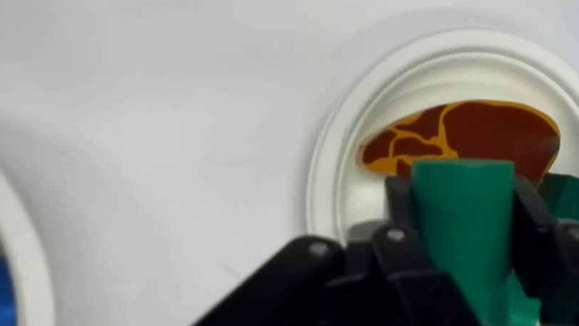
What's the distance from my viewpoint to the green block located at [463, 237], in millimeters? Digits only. 143
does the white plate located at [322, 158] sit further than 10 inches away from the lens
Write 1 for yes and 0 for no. 0
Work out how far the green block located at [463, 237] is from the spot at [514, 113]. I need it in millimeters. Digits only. 107
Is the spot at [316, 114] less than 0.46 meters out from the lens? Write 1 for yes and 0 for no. 1
